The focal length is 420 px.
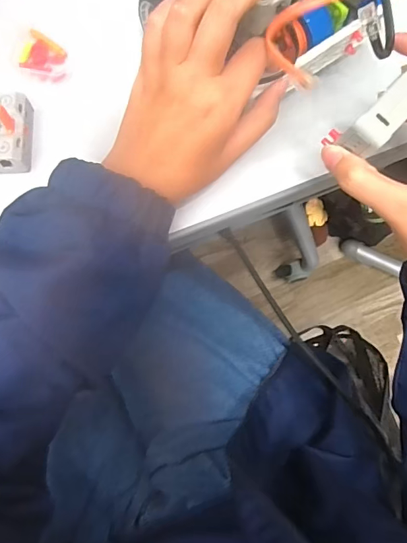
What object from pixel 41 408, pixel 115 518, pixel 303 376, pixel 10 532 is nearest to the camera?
pixel 10 532

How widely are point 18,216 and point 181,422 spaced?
9.41 inches

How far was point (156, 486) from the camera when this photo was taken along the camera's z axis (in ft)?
1.30

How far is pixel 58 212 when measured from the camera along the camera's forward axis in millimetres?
247

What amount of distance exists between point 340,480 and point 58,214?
0.26m

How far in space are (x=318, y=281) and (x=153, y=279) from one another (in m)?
0.71

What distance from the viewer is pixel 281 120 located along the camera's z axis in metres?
0.33

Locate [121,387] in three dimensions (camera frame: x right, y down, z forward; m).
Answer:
(-0.087, 0.121, 0.444)

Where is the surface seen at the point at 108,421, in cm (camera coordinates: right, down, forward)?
(-9.7, 15.1, 42.7)

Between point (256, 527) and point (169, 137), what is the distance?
23.1 cm

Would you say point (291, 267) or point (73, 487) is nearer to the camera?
point (73, 487)

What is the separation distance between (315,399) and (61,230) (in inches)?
11.68

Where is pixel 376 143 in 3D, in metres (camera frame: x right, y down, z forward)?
(0.093, -0.070, 0.232)

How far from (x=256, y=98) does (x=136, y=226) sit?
0.12 meters

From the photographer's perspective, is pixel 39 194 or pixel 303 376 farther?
pixel 303 376

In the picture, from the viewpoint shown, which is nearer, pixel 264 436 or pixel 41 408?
pixel 41 408

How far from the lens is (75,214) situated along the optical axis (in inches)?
9.67

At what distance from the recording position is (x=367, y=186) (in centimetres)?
24.2

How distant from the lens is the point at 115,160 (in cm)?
27.3

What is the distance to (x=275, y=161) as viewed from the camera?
32.0 centimetres

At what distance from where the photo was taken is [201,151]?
0.26 m

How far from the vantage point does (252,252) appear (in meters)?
0.94

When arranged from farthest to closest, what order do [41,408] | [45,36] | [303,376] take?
[303,376]
[45,36]
[41,408]
